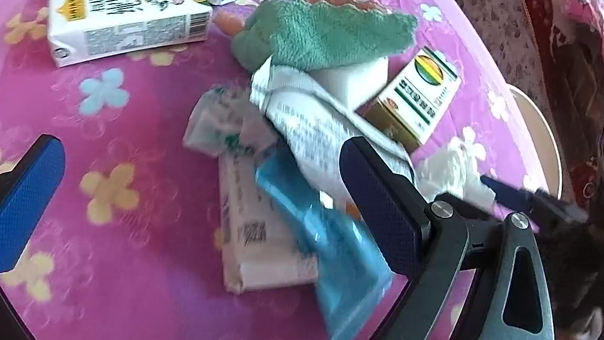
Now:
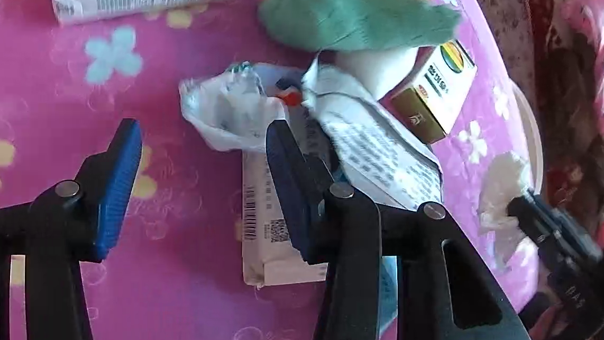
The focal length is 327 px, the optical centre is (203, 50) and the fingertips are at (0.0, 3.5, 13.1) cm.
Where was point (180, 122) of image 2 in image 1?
[161, 144]
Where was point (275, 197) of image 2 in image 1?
[247, 203]
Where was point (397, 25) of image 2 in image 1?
[354, 39]
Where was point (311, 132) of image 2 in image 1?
[274, 137]
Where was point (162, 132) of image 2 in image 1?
[145, 152]
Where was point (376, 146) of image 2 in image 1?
[333, 140]
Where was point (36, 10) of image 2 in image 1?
[39, 56]
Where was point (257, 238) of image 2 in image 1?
[232, 243]
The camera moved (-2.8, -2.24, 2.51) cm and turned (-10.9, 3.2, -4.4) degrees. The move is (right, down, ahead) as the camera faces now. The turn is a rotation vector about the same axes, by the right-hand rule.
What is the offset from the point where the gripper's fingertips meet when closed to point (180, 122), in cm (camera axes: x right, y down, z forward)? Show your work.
In image 1: (161, 144)
Lens distortion: small
With the camera's turn undone = (161, 144) rotated by (10.9, -3.2, 4.4) degrees = (139, 76)
Parallax in y = 76 - 122 = -46 px
Pixels from centre = 76 - 50 = 26 px
Depth = (focal length · move down - pixels from centre · move ahead) / parallax = (327 · (-2.24) - 26 · 2.51) / (-46) = (-732.48 - 65.26) / (-46) = -797.74 / (-46) = 17.3 cm
Right of the camera = (x - centre x) · depth / focal length = (180 - 203) · 17.3 / 327 = -1.2 cm
Down from the camera = (y - centre y) · depth / focal length = (122 - 50) · 17.3 / 327 = 3.8 cm
Offset = (right, down, depth) - fingertips = (-1.2, 3.8, 17.3) - (0.0, 3.5, 13.1) = (-1.2, 0.3, 4.2) cm
Would the fingertips close on that exact spot? no
